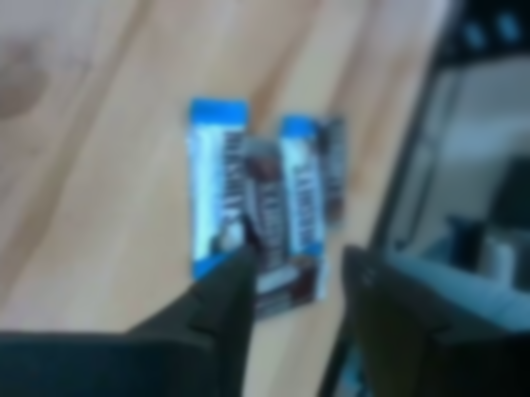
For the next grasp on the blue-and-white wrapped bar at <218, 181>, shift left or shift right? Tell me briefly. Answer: I'd say left.
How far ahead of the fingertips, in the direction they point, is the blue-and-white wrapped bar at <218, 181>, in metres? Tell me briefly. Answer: That'd be 0.087 m.
